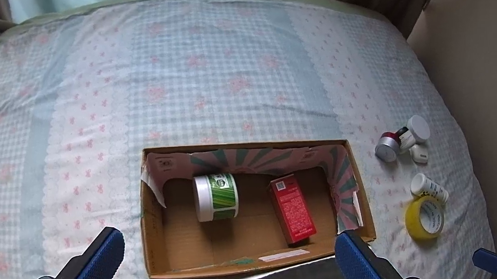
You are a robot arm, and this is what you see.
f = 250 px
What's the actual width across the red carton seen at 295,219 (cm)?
Roughly 4.8 centimetres

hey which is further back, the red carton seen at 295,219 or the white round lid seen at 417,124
The white round lid

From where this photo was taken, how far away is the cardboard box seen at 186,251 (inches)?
Roughly 14.4 inches

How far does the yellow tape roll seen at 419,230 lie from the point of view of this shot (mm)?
Roughly 391 millimetres

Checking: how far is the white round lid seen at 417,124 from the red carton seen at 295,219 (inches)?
Roughly 16.4 inches

